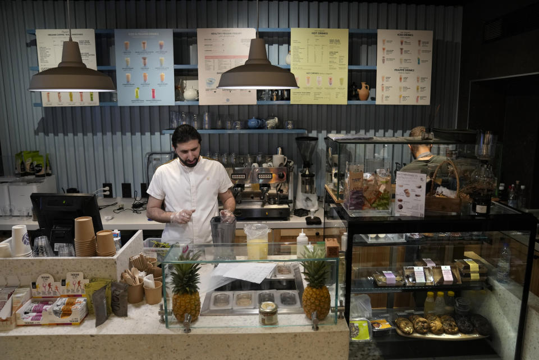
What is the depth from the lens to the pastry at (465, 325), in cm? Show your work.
Edges: (464, 316), (464, 334)
Actual size parallel to the image plane ≈ 9.7 cm
Size in the image = 334 - 316 = 18 px
Focal length ≈ 420 px
Depth = focal length × actual size / size in the image = 420 × 9.7 / 18 = 226.3 cm
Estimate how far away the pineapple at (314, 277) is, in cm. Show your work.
Edges: (317, 243), (317, 320)
Actual size parallel to the image plane ≈ 33.6 cm
Size in the image = 320 - 243 = 77 px
Depth = focal length × actual size / size in the image = 420 × 33.6 / 77 = 183.3 cm
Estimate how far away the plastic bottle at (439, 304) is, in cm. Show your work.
Edges: (440, 291), (440, 314)
Actual size parallel to the image plane ≈ 12.9 cm
Size in the image = 314 - 291 = 23 px
Depth = focal length × actual size / size in the image = 420 × 12.9 / 23 = 235.6 cm
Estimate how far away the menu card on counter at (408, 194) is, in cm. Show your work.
Edges: (410, 172), (410, 216)
Actual size parallel to the image plane ≈ 21.5 cm
Size in the image = 216 - 172 = 44 px
Depth = focal length × actual size / size in the image = 420 × 21.5 / 44 = 205.2 cm
